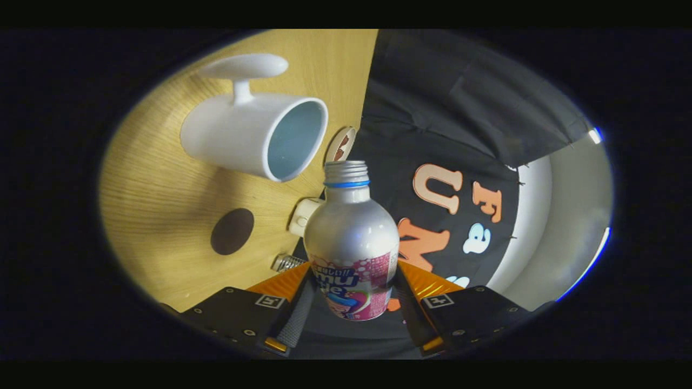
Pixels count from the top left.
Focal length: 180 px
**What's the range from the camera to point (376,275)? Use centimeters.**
10.5 cm

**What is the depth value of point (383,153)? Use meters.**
0.894 m

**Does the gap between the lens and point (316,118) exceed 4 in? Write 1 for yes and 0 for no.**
1

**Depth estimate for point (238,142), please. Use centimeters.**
7.8 cm

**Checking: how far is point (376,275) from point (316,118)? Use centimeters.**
13.8 cm

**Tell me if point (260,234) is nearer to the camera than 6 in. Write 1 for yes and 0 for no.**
0

